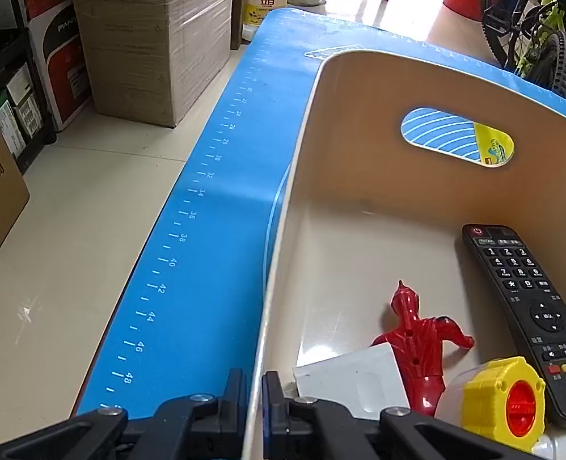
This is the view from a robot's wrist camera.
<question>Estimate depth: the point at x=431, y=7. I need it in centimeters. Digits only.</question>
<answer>184</answer>
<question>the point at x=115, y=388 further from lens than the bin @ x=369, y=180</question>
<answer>No</answer>
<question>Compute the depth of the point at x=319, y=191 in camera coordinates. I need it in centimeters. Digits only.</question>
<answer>29</answer>
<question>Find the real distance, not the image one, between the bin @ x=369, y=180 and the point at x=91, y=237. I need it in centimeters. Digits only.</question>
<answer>69</answer>
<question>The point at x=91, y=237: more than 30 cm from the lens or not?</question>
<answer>Yes</answer>
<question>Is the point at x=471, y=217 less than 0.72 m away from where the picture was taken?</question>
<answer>Yes</answer>
